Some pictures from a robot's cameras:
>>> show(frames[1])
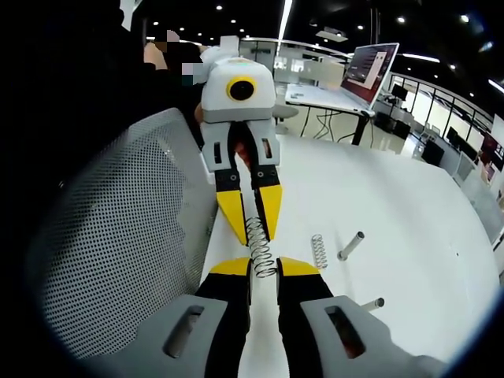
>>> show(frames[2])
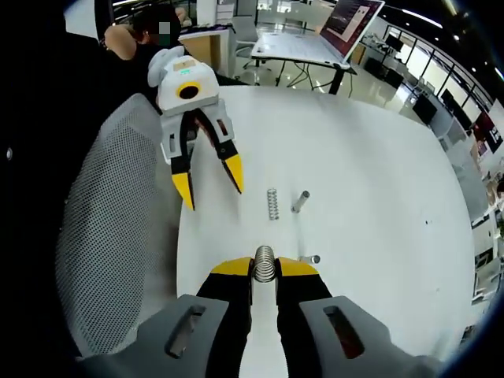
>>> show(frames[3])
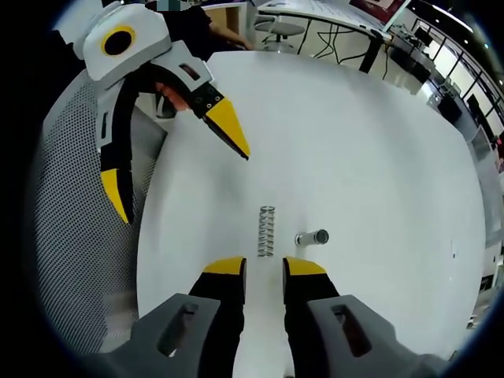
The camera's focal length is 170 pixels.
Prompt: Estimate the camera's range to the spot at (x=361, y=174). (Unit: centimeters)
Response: 19.8

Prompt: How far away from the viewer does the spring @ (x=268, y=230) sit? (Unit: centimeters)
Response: 17.0

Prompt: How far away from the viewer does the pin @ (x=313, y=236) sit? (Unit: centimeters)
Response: 11.8

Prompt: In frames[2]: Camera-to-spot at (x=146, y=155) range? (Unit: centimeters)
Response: 22.6

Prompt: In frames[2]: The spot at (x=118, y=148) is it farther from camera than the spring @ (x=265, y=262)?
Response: Yes

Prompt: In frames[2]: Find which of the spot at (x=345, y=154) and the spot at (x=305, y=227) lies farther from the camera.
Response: spot at (x=345, y=154)

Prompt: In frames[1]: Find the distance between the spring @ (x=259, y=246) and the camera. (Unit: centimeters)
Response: 13.2

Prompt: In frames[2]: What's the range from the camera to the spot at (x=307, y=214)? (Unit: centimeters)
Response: 27.6

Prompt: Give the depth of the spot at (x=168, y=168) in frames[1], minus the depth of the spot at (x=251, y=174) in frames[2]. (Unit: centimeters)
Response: -10.5

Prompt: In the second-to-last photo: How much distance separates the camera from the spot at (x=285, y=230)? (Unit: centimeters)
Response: 26.0

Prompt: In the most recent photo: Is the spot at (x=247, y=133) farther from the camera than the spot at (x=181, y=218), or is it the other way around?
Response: spot at (x=247, y=133)

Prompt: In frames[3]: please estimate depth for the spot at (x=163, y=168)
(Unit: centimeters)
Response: 19.4

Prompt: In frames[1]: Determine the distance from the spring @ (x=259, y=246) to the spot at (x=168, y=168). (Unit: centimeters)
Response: 15.9

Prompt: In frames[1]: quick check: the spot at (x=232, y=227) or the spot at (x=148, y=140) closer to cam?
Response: spot at (x=232, y=227)

